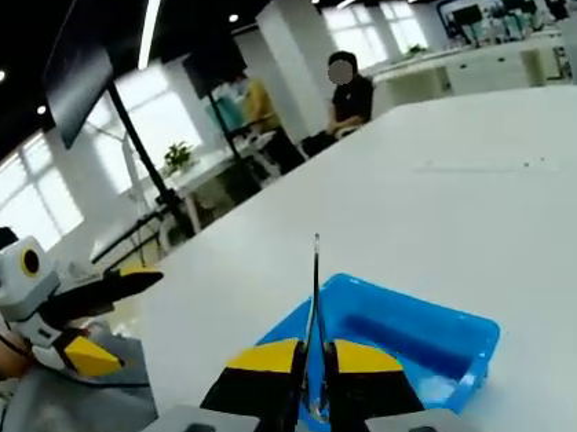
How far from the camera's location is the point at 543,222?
24.1 cm

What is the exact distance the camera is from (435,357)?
7.58 inches

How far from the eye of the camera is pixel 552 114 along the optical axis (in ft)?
1.385

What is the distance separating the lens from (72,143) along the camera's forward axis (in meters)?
0.864

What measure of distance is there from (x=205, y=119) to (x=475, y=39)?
5.115 metres

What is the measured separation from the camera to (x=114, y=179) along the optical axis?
3.638 m

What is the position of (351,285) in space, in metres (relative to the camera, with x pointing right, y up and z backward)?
(0.057, -0.064, -0.256)

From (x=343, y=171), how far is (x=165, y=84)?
4.150 meters

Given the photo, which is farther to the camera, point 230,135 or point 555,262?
point 230,135

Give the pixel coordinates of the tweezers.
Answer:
(316, 288)

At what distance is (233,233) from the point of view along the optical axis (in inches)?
26.29

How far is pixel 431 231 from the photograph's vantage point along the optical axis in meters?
0.344

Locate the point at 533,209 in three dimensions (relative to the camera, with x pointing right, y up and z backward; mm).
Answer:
(302, 3, -265)

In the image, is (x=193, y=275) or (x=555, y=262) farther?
(x=193, y=275)

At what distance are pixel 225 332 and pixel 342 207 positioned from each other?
0.305 meters

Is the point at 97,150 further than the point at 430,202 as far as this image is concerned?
Yes

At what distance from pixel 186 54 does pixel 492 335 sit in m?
4.889

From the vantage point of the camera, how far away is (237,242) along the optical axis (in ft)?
1.996
